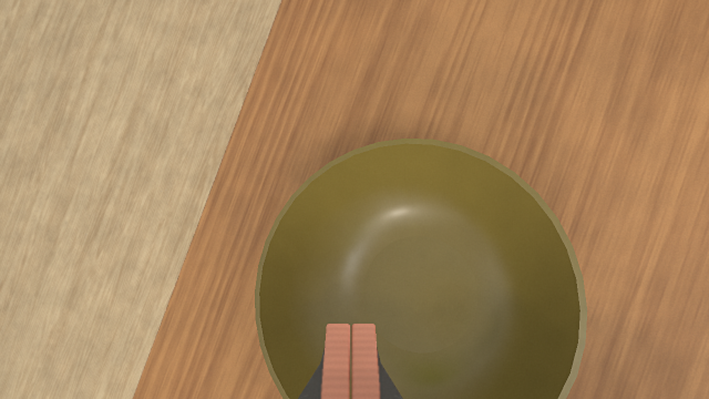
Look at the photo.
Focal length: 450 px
need distance the bowl located at (424, 275) to the spot at (520, 304)
(Unit: cm) No need to be exact.
6

Need the closer of the spot at (198, 246) and the spot at (520, 304) to the camera.
spot at (520, 304)

How far are the spot at (229, 262) and the spot at (9, 325) from each other (cm)? No need to be exact.
129

Length of the straight line joining the spot at (434, 284) and the spot at (198, 246) (cm)? No need to be exact.
18

Looking at this photo, is the spot at (369, 290) farther from the camera than the spot at (9, 325)? Write 1 for yes and 0 for no.
0

I want to know how far the bowl located at (424, 275) is from the camera. (Unit: cm) No need to be exact.
28

